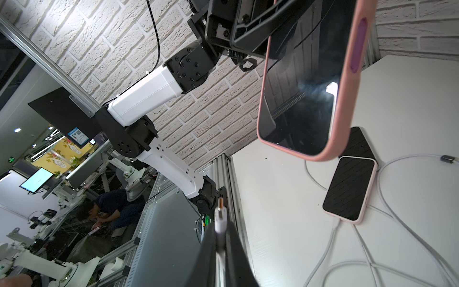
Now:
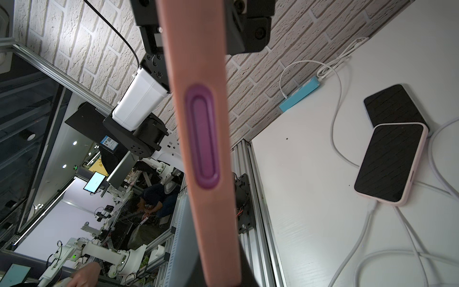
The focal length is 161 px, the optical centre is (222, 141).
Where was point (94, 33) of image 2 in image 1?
[89, 20]
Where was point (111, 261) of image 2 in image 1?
[52, 275]
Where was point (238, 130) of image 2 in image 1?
[220, 144]
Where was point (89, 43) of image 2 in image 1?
[81, 28]
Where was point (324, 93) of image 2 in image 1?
hidden
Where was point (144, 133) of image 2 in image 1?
[134, 131]
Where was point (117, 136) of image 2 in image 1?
[105, 129]
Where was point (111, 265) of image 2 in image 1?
[51, 280]
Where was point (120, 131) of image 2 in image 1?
[112, 125]
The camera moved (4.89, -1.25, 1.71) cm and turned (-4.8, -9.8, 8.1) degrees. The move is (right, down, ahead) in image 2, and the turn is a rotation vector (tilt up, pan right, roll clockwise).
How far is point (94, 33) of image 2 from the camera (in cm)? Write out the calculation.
In image 1: (89, 20)
Lens distortion: small, but non-square pixels can throw off triangulation
Estimated depth ≈ 57.7 cm
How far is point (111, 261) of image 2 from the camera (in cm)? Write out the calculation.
In image 1: (52, 275)
Lens distortion: small, but non-square pixels can throw off triangulation
Estimated depth ≈ 83.0 cm
